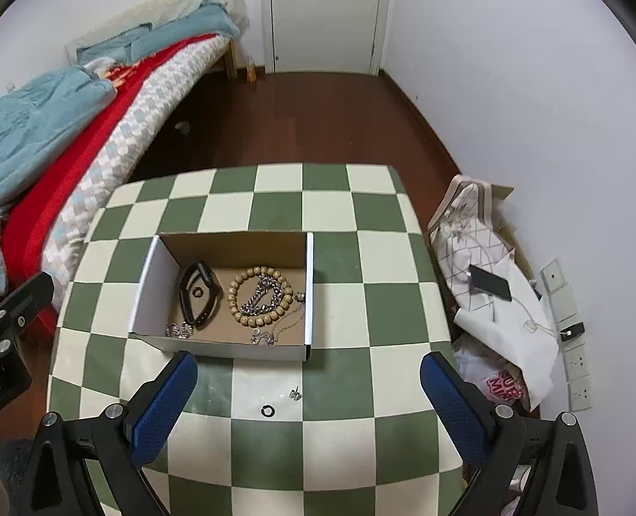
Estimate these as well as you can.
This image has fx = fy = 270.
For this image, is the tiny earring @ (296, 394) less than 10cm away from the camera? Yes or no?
no

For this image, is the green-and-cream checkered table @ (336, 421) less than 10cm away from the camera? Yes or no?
no

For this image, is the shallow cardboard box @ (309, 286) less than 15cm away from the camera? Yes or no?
no

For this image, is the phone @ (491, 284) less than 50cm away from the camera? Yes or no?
no

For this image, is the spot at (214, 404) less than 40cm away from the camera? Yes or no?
yes

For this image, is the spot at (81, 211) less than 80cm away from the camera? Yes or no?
yes

